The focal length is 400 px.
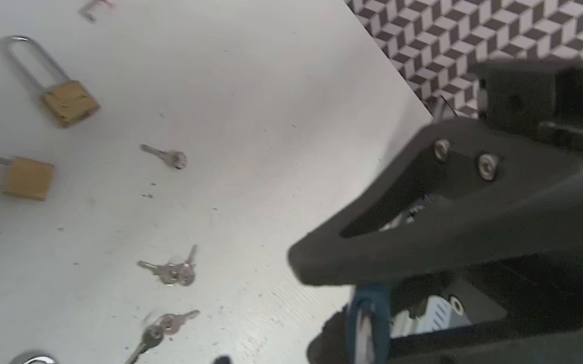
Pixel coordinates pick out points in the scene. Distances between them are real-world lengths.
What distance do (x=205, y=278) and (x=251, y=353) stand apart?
0.222 ft

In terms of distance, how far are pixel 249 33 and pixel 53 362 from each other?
352 millimetres

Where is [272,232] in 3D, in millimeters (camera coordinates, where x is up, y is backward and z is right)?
(-46, -394, -14)

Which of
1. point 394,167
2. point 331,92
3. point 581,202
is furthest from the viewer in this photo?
point 331,92

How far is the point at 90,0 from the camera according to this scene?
36.5 centimetres

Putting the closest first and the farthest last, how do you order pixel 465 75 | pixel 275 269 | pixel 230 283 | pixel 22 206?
pixel 22 206
pixel 230 283
pixel 275 269
pixel 465 75

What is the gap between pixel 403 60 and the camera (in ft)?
2.35

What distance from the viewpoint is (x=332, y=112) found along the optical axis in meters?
0.52

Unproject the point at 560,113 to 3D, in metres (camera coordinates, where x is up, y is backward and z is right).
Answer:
(0.019, -0.111, 0.081)

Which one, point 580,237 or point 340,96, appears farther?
point 340,96

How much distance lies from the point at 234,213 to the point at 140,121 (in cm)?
11.1

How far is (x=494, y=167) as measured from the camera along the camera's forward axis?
4.51 inches

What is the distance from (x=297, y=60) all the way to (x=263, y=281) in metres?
0.27

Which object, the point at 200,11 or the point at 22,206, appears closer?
the point at 22,206

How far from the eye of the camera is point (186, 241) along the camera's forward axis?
341 mm

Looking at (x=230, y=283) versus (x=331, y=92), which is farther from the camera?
(x=331, y=92)

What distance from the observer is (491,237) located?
9.8 cm

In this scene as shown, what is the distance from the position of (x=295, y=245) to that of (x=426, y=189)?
0.181 ft

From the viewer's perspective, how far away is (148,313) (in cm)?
30.6

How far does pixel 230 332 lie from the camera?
33.6cm

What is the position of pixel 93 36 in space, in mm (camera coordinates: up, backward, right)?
(118, -355, -169)

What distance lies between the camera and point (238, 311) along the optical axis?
34.6 centimetres

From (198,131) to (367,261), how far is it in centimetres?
30.5
